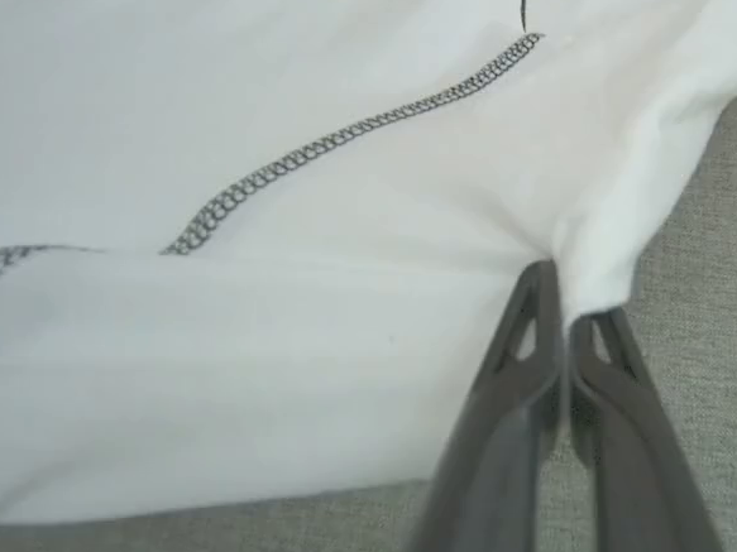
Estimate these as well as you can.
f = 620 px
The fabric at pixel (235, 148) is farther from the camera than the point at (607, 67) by 33 mm.
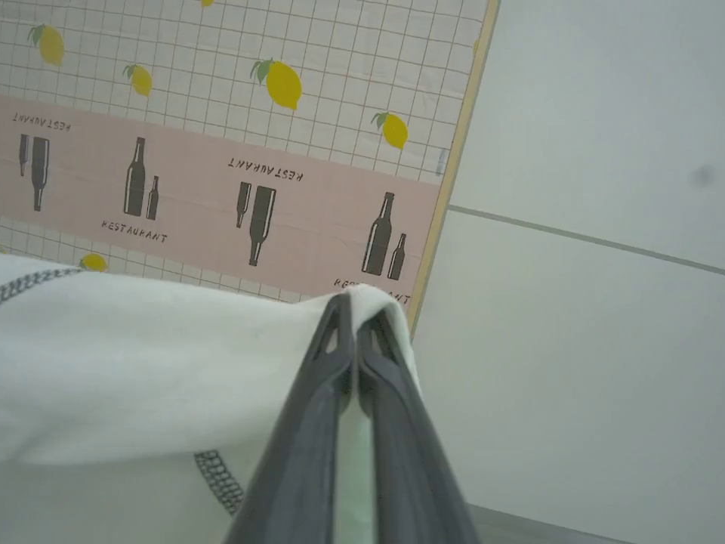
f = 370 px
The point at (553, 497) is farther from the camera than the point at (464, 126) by 264 mm.
